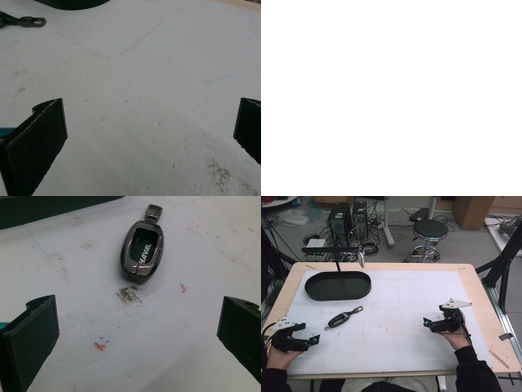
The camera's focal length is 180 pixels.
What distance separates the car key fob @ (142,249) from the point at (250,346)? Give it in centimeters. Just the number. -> 13.4
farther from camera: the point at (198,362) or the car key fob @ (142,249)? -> car key fob @ (142,249)
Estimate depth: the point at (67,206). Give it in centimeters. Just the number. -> 21.5
